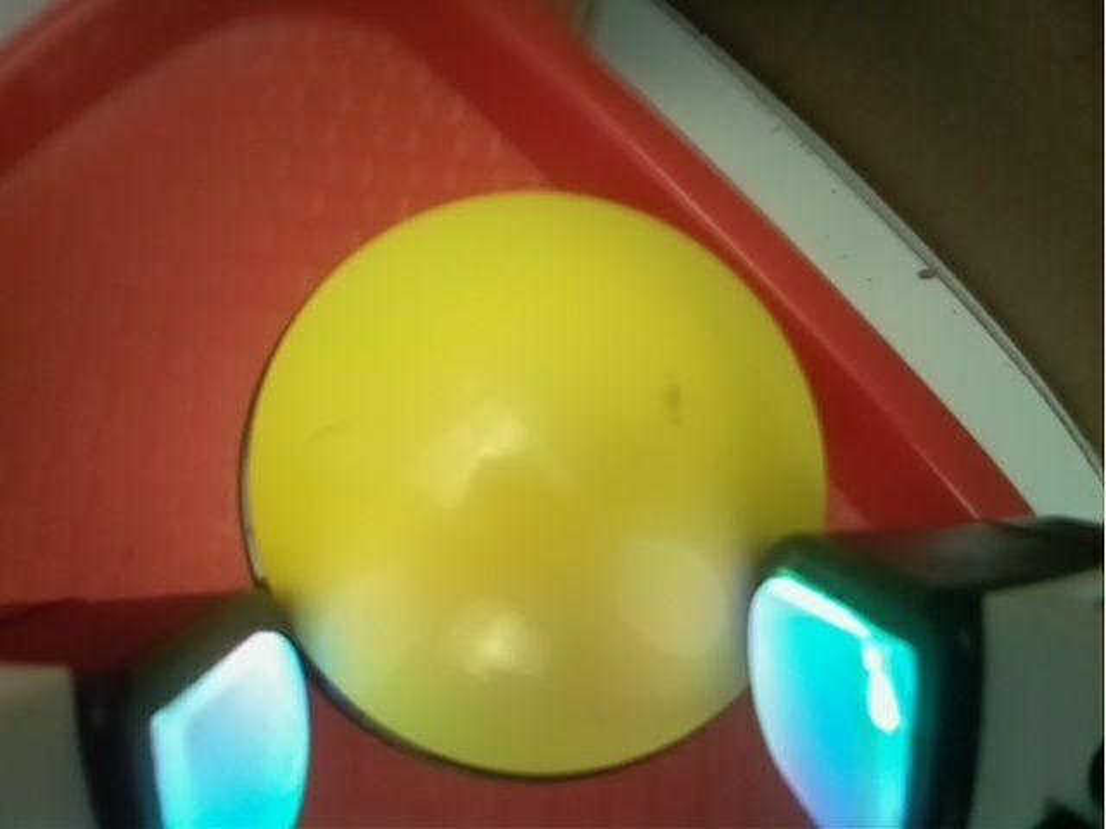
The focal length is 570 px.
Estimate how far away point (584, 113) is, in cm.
10.1
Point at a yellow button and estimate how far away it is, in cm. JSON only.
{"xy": [536, 439], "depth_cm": 6.1}
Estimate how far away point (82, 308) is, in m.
0.102
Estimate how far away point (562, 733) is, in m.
0.060
